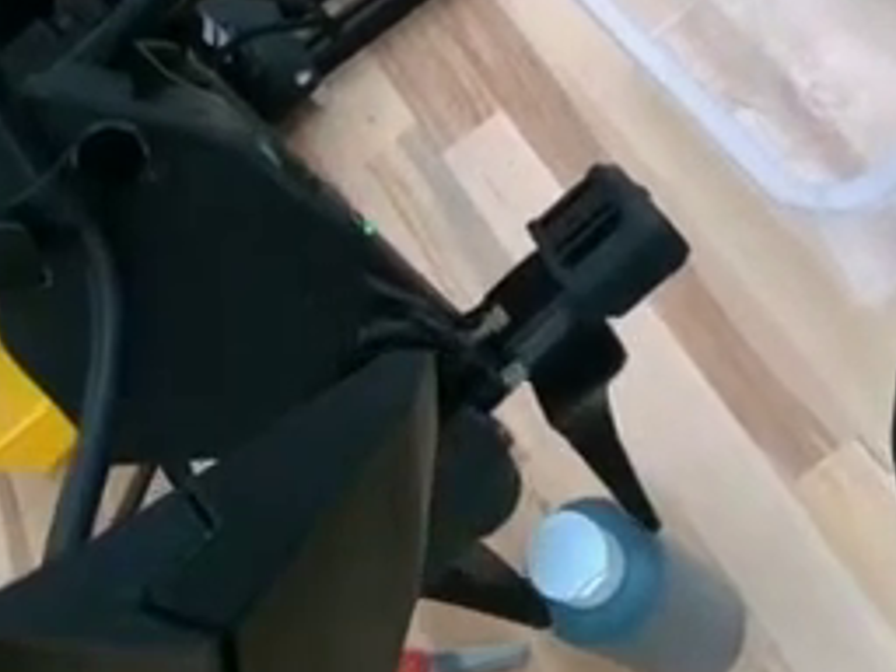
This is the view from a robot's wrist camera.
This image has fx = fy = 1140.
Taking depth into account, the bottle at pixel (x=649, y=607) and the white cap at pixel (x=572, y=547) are 3.5 cm apart.
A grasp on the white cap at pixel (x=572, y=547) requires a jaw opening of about 3.1 cm.
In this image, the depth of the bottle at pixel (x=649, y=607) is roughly 37.2 cm.
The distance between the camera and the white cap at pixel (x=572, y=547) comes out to 36.3 cm.
